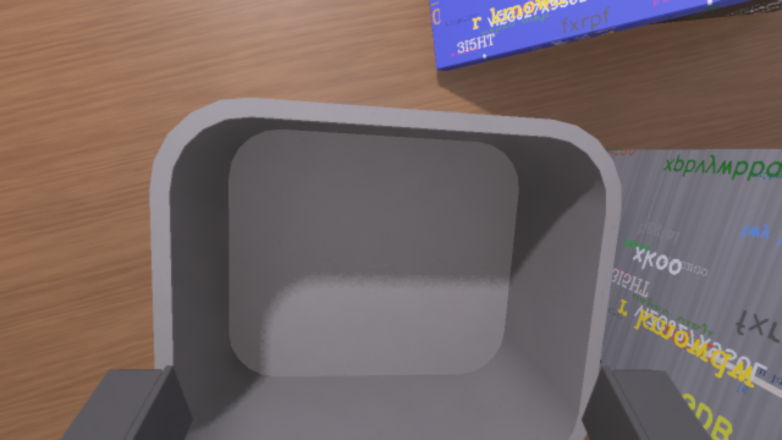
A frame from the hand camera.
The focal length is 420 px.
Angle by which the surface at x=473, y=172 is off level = 0 deg
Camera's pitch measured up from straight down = 12 deg
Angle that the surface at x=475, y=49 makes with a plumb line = 47 deg
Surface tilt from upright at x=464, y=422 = 0 deg
